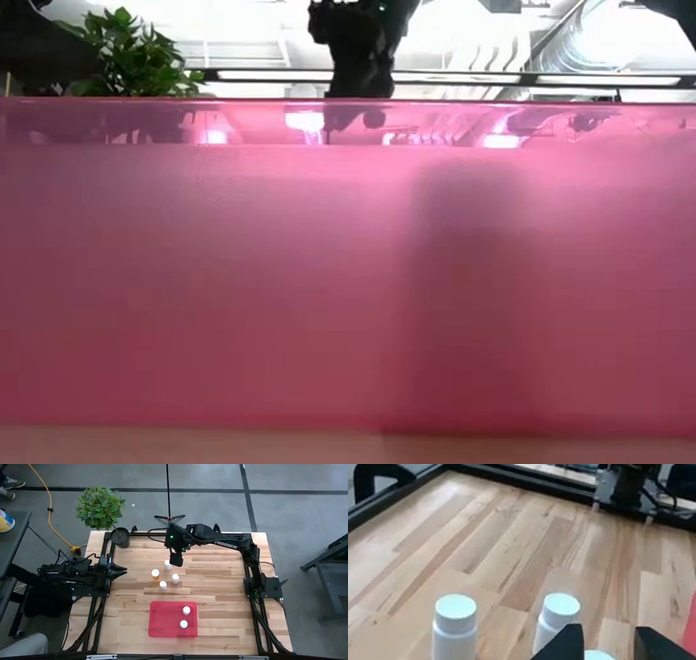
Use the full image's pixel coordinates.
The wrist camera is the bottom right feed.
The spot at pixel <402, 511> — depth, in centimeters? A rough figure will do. 66
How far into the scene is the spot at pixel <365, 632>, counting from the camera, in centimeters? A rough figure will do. 43
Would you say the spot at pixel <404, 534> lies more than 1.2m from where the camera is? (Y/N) N.
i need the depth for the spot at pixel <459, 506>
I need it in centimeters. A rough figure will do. 71
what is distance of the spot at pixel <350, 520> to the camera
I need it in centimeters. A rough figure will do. 59
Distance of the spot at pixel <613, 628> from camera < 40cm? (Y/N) N.
